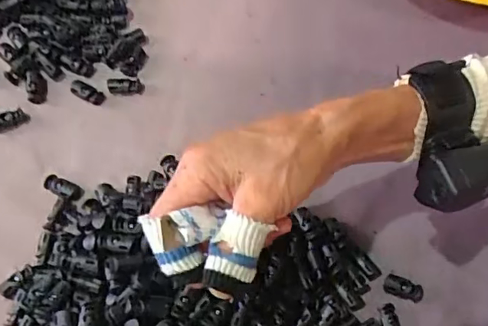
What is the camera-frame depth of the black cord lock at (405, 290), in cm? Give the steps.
Opposite edges: (383, 281), (423, 295)
True span across the line of sight ≈ 3.2 cm
Span in pixels = √((423 − 383)² + (295 − 281)²) = 42 px
Focal length ≈ 490 px
Distance from the camera = focal length × true span / span in pixels = 490 × 3.2 / 42 = 37.3 cm
